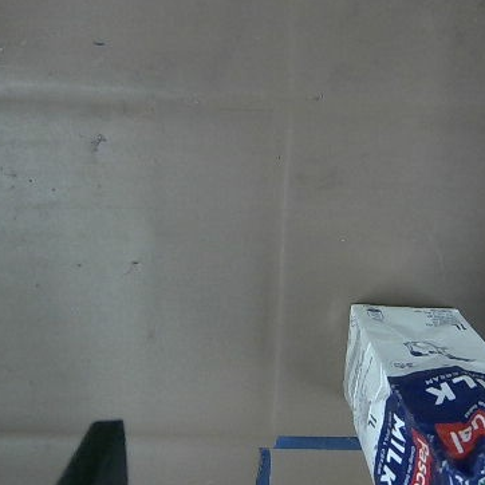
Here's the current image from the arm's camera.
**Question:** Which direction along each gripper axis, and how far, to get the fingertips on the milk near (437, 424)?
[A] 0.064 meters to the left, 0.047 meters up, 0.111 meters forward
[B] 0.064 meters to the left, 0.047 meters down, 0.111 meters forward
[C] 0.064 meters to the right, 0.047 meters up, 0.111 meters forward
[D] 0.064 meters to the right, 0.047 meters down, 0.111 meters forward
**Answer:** [D]

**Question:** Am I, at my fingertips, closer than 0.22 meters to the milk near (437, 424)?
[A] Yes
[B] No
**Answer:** [A]

